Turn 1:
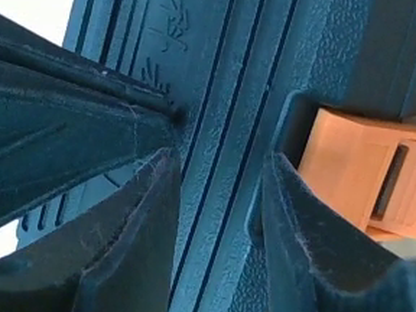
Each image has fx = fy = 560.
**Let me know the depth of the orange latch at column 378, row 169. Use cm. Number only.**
15.7

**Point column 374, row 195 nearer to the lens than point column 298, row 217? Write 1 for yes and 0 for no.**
0

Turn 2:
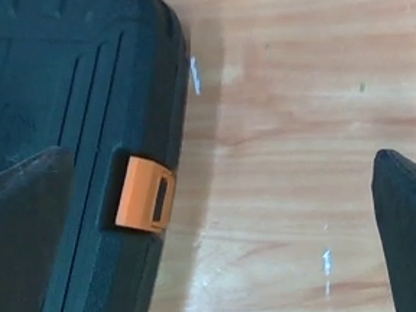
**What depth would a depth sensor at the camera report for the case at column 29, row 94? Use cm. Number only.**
32.1

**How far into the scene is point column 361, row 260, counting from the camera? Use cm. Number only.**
31.4

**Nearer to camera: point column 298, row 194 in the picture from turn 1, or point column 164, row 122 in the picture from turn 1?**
point column 298, row 194 in the picture from turn 1

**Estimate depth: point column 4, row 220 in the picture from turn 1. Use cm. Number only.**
17.8

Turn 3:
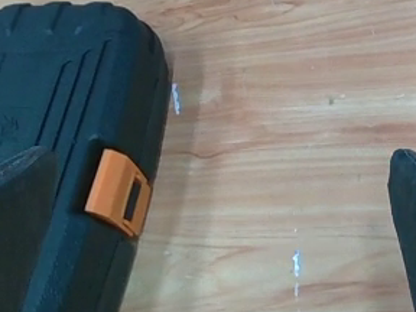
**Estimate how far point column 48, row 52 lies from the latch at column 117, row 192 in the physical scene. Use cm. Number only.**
10.5

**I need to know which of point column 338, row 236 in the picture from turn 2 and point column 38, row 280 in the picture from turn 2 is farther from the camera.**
point column 338, row 236 in the picture from turn 2

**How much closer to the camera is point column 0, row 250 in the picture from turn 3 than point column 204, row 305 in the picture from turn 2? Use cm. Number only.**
21.3

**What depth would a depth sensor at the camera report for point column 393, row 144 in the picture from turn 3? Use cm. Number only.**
32.8

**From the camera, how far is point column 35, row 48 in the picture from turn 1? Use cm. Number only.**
16.5

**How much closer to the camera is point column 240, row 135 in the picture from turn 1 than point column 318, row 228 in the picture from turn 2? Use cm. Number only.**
16.0

